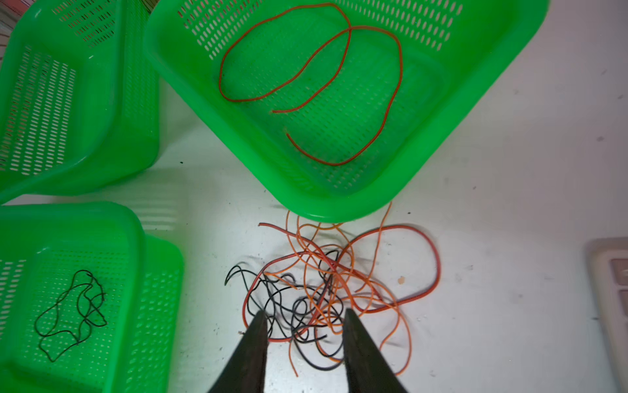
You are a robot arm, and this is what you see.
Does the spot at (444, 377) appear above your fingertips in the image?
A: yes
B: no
B: no

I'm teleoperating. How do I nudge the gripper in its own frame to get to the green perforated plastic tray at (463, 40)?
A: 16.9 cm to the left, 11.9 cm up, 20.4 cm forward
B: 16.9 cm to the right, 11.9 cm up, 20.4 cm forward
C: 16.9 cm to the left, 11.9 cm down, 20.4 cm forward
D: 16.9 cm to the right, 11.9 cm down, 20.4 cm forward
B: 16.9 cm to the right, 11.9 cm up, 20.4 cm forward

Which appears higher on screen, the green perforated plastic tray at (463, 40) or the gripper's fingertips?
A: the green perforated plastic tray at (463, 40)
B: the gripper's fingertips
A: the green perforated plastic tray at (463, 40)

